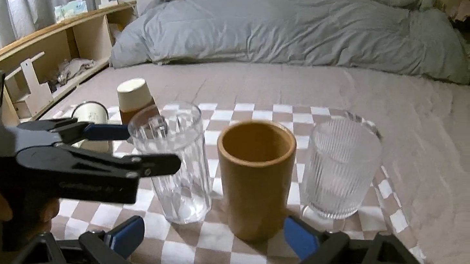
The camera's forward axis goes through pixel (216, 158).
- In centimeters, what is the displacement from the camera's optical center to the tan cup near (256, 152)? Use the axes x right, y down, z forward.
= 4.1, -0.7, 24.7
